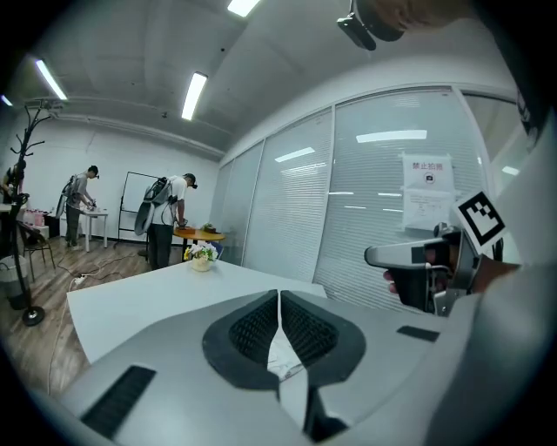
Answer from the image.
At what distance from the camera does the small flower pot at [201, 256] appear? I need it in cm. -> 74.8 cm
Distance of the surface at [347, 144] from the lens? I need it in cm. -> 102.9 cm
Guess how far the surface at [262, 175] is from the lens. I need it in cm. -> 203.4 cm
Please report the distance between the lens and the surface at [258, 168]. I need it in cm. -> 216.2 cm
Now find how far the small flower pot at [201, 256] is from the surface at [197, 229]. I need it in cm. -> 243.8 cm
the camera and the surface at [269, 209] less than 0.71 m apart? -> No
